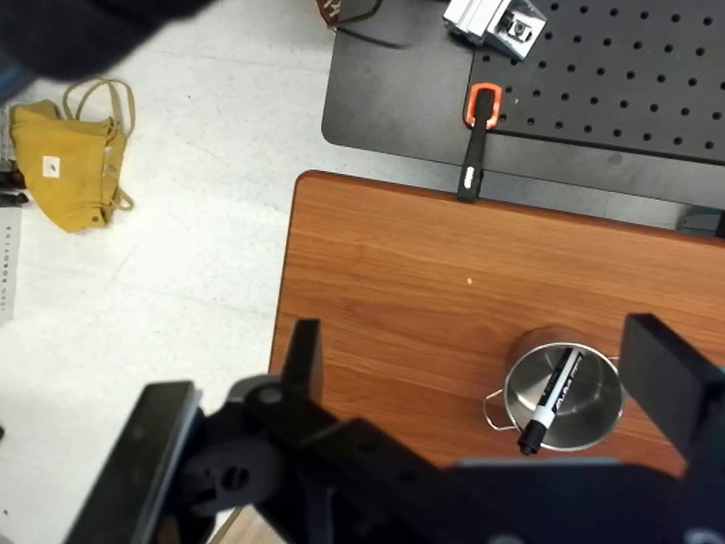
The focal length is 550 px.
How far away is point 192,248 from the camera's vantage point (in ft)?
5.037

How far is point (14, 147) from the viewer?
1.569m

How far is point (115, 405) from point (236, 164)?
0.818 m

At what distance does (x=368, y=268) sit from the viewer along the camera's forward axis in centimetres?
57.2

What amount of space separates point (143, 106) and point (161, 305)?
548mm

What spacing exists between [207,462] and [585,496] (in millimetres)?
70

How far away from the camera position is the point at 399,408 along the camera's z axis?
1.918 feet

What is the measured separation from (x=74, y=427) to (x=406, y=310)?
1.543 m

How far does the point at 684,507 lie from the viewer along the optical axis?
2.88 inches

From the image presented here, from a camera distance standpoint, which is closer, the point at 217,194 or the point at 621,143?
the point at 621,143

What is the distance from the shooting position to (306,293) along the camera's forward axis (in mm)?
593

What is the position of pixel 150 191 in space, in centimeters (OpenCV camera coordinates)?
(-58.3, -22.2, 154.7)

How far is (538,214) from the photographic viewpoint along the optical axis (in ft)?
1.735

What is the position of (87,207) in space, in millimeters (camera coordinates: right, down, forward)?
(-756, -178, 1553)

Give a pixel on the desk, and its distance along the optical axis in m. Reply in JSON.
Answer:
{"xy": [408, 294], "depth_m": 0.566}

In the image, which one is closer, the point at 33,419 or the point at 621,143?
the point at 621,143

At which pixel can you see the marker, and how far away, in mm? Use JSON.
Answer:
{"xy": [558, 387], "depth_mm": 510}

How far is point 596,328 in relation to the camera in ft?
1.719

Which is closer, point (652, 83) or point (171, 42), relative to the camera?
point (652, 83)
